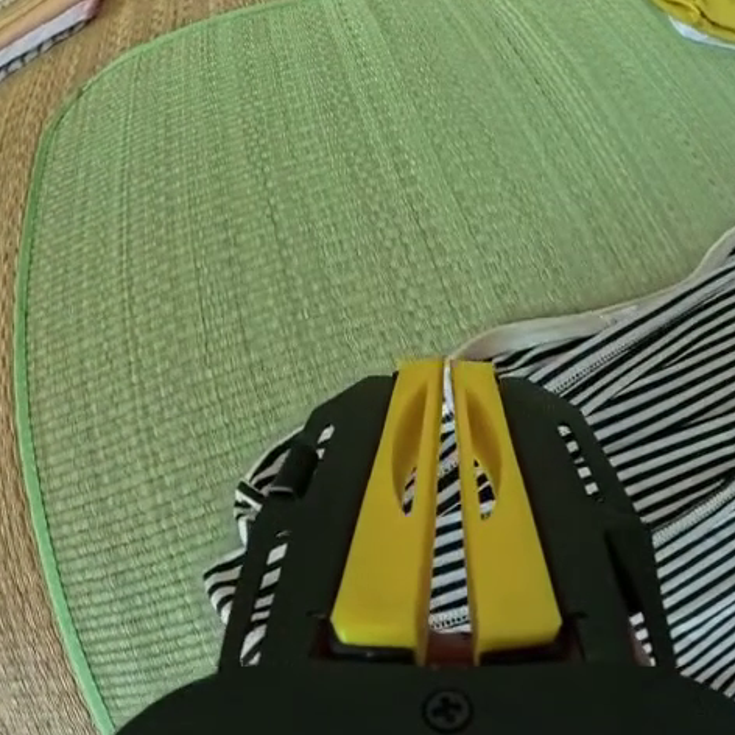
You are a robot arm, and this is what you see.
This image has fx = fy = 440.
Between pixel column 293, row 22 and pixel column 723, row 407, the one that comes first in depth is pixel column 723, row 407.
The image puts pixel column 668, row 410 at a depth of 299 millimetres.
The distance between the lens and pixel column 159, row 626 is 290 millimetres.
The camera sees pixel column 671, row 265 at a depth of 350 millimetres.
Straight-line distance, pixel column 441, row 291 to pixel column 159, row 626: 354 millimetres.
